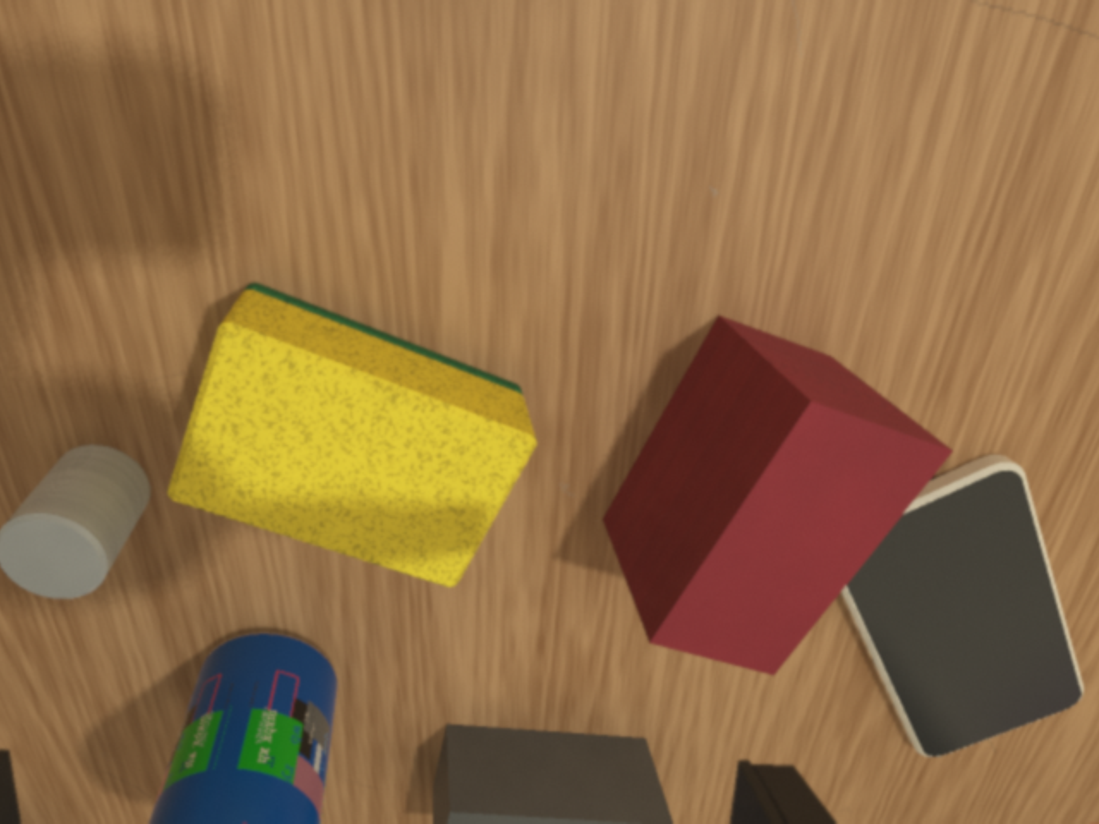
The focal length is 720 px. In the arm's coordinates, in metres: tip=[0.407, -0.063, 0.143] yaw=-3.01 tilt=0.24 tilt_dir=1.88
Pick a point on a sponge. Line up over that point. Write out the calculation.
Sponge: at (351, 438)
Going straight down, the gripper lands at: (394, 444)
Error right in the image ~ -0.012 m
Error up in the image ~ 0.002 m
Image right, in the arm's axes = (cos(yaw), sin(yaw)) = (cos(-3.01), sin(-3.01)) = (-0.991, -0.131)
Image up, in the arm's axes = (-sin(yaw), cos(yaw)) = (0.131, -0.991)
Move = error right * image right + error up * image up = -0.012 * (-0.991, -0.131) + 0.002 * (0.131, -0.991) = (0.012, 0.000) m
Target = tip + move = (0.407, -0.063) + (0.012, 0.000) = (0.419, -0.063) m
Distance to move = sqrt(0.012**2 + 0.000**2) = 0.012 m
Lined up before moving (within 0.02 m)? 0.012 < 0.02, so yes
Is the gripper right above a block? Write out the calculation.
Block: at (761, 496)
Going straight down, the gripper lands at: (394, 444)
Error right in the image ~ 0.093 m
Error up in the image ~ -0.002 m
Image right, in the arm's axes = (cos(yaw), sin(yaw)) = (cos(-3.01), sin(-3.01)) = (-0.991, -0.131)
Image up, in the arm's axes = (-sin(yaw), cos(yaw)) = (0.131, -0.991)
Move = error right * image right + error up * image up = 0.093 * (-0.991, -0.131) + (-0.002) * (0.131, -0.991) = (-0.092, -0.010) m
Target = tip + move = (0.407, -0.063) + (-0.092, -0.010) = (0.315, -0.073) m
Distance to move = sqrt((-0.092)**2 + (-0.010)**2) = 0.093 m
Lined up (within 0.02 m)? 0.093 >= 0.02, so no
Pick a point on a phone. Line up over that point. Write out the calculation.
Phone: at (965, 611)
Going straight down, the gripper lands at: (394, 444)
Error right in the image ~ 0.212 m
Error up in the image ~ -0.091 m
Image right, in the arm's axes = (cos(yaw), sin(yaw)) = (cos(-3.01), sin(-3.01)) = (-0.991, -0.131)
Image up, in the arm's axes = (-sin(yaw), cos(yaw)) = (0.131, -0.991)
Move = error right * image right + error up * image up = 0.212 * (-0.991, -0.131) + (-0.091) * (0.131, -0.991) = (-0.222, 0.062) m
Target = tip + move = (0.407, -0.063) + (-0.222, 0.062) = (0.185, -0.001) m
Distance to move = sqrt((-0.222)**2 + 0.062**2) = 0.230 m
Lined up before moving (within 0.02 m)? 0.230 >= 0.02, so no
